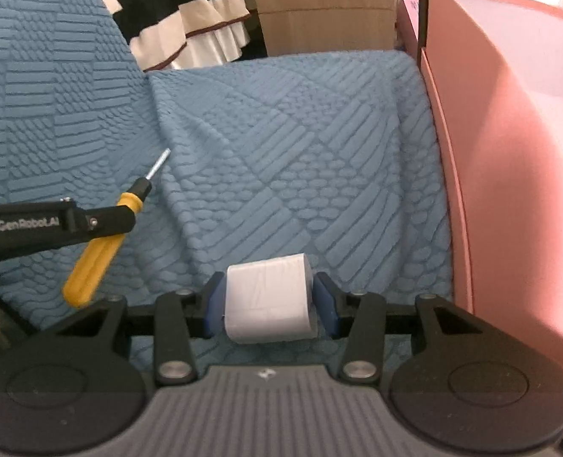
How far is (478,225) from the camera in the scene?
142 mm

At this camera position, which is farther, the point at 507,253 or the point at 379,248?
the point at 379,248

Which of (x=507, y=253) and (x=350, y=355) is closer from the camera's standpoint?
(x=350, y=355)

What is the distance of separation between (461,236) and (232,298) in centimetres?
13.5

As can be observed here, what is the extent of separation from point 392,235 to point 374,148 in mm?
83

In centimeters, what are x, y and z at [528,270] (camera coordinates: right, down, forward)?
(8.7, 1.6, 8.5)

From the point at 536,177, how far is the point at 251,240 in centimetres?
17.9

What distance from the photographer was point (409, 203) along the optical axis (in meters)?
0.216

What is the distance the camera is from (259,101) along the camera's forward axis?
0.308 m

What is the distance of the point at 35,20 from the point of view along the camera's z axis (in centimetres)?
20.2

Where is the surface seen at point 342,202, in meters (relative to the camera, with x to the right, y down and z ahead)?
(0.044, -0.019, 0.226)

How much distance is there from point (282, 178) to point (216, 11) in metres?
0.567

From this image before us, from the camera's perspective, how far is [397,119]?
0.260 metres

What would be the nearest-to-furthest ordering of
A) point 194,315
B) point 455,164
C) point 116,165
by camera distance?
point 194,315 < point 455,164 < point 116,165

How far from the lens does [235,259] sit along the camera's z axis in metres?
0.212

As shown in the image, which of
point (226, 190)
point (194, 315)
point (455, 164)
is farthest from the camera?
point (226, 190)

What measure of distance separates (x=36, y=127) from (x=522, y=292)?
39.5cm

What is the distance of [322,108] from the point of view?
28.5cm

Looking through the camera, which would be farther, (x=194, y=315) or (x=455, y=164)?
(x=455, y=164)

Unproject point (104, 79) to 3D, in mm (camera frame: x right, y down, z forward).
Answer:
(-223, -185, 318)

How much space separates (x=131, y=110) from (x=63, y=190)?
0.140 metres

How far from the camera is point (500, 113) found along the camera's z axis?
110 millimetres

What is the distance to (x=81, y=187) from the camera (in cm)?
28.6
